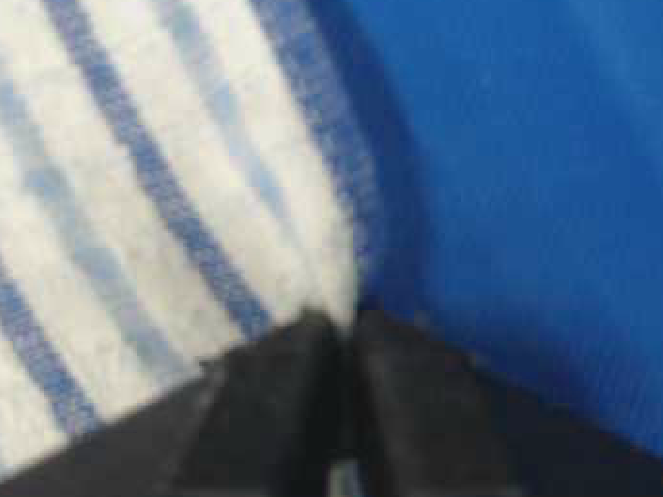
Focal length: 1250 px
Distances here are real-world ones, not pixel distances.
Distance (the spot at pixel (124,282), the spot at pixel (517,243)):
5.3 centimetres
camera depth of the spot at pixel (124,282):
16.8 centimetres
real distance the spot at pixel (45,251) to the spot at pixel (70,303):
0.8 centimetres
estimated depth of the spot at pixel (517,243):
16.5 centimetres
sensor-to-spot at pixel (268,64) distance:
17.1 centimetres
